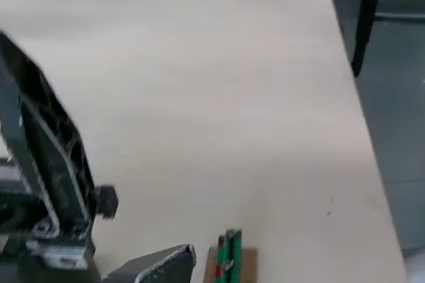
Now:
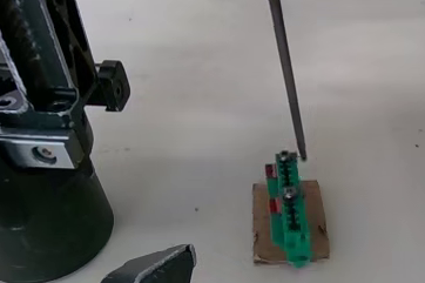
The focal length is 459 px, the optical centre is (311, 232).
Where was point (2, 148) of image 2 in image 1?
[40, 258]
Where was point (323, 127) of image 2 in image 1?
[258, 199]
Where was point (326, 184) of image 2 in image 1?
[260, 251]
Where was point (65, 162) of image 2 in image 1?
[82, 266]
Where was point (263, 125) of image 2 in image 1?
[212, 197]
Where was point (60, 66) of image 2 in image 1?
[80, 207]
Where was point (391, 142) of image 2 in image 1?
[309, 211]
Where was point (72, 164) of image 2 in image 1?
[86, 267]
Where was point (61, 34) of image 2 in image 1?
[82, 189]
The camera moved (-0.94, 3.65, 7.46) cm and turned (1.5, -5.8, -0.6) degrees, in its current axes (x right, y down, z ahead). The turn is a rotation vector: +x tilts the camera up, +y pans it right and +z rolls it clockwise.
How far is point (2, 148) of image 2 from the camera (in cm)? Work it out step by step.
Same point in image 1: (40, 258)
Lens distortion: small
With the camera's turn undone = (40, 258) rotated by (-1.5, 5.8, 0.6) degrees = (99, 266)
Parallax in y = 266 - 148 = 118 px
Pixels from centre = 266 - 232 = 34 px
Depth = (focal length * move down - pixels from centre * move ahead) / parallax = (459 * 3.65 - 34 * 7.46) / 118 = (1675.35 - 253.64) / 118 = 1421.71 / 118 = 12.0 cm
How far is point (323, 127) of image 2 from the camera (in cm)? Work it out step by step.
Same point in image 1: (258, 199)
Lens distortion: small
With the camera's turn undone = (258, 199) rotated by (-1.5, 5.8, 0.6) degrees = (305, 211)
Parallax in y = 211 - 127 = 84 px
Pixels from centre = 211 - 232 = -21 px
Depth = (focal length * move down - pixels from centre * move ahead) / parallax = (459 * 3.65 - (-21) * 7.46) / 84 = (1675.35 - (-156.66)) / 84 = 1832.01 / 84 = 21.8 cm
